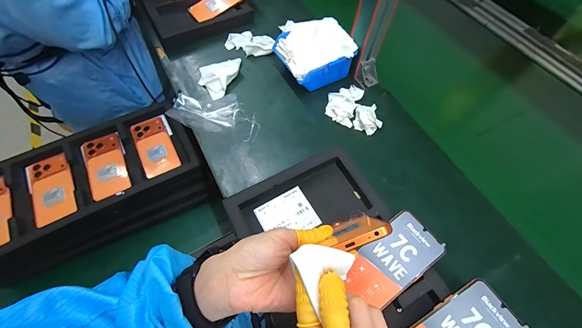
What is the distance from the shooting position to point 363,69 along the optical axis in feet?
1.83

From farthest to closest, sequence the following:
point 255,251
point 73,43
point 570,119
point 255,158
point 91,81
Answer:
point 570,119, point 91,81, point 73,43, point 255,158, point 255,251

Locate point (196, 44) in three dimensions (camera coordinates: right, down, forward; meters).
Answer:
(-0.216, -0.274, 0.621)

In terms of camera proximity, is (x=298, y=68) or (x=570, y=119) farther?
(x=570, y=119)

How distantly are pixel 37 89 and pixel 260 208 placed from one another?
63.9 centimetres

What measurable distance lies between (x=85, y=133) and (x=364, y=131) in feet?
2.03

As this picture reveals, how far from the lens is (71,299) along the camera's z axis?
0.28 meters

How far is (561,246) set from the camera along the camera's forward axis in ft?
2.87

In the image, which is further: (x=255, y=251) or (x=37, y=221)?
(x=37, y=221)

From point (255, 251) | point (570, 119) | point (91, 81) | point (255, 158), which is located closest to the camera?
point (255, 251)

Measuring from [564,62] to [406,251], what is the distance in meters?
0.68

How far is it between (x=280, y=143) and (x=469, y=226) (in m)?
0.34

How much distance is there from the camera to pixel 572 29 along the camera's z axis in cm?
118.5

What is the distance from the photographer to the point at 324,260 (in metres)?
0.22

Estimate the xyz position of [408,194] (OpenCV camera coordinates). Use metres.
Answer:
(0.197, 0.051, 0.453)

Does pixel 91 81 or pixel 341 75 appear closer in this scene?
pixel 341 75

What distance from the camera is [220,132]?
0.52 m

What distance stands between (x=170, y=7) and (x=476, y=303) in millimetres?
822

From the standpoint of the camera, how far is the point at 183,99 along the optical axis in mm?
533

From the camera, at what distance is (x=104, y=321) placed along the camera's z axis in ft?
0.93

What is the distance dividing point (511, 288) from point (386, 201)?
0.20 meters

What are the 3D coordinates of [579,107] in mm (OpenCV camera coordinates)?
(1066, -210, 1001)

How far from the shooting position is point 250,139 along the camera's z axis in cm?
50.4
